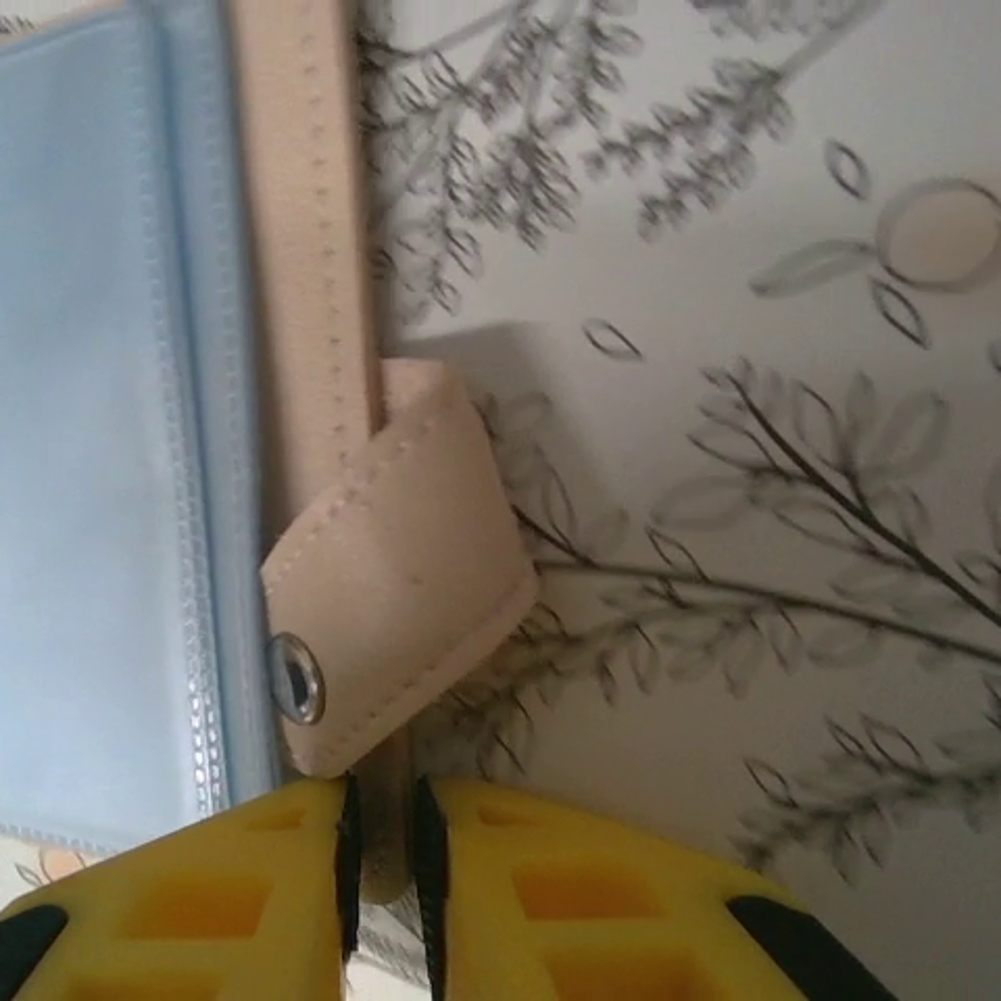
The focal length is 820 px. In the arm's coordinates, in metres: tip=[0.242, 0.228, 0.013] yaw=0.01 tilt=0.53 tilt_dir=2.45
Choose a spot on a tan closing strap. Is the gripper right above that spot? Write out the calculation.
Tan closing strap: pixel (401, 574)
Where the gripper would land: (391, 810)
Offset right in the picture ≈ 0.005 m
Offset up in the picture ≈ 0.029 m
Picture right, in the arm's axes = (cos(yaw), sin(yaw)) = (cos(0.01), sin(0.01)) = (1.000, 0.010)
Picture up, in the arm's axes = (-sin(yaw), cos(yaw)) = (-0.010, 1.000)
Move = offset right × picture right + offset up × picture up = 0.005 × (1.000, 0.010) + 0.029 × (-0.010, 1.000) = (0.005, 0.029) m
Goal = tip + move = (0.242, 0.228) + (0.005, 0.029) = (0.247, 0.257) m
Length of the move = √(0.005² + 0.029²) = 0.029 m
Lined up (within 0.02 m)? 0.029 ≥ 0.02, so no
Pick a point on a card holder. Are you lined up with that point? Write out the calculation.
Card holder: pixel (11, 240)
Where the gripper would land: (391, 810)
Offset right in the picture ≈ -0.057 m
Offset up in the picture ≈ 0.070 m
Picture right, in the arm's axes = (cos(yaw), sin(yaw)) = (cos(0.01), sin(0.01)) = (1.000, 0.010)
Picture up, in the arm's axes = (-sin(yaw), cos(yaw)) = (-0.010, 1.000)
Move = offset right × picture right + offset up × picture up = -0.057 × (1.000, 0.010) + 0.070 × (-0.010, 1.000) = (-0.058, 0.069) m
Goal = tip + move = (0.242, 0.228) + (-0.058, 0.069) = (0.184, 0.297) m
Length of the move = √((-0.058)² + 0.069²) = 0.090 m
Lined up (within 0.02 m)? 0.090 ≥ 0.02, so no
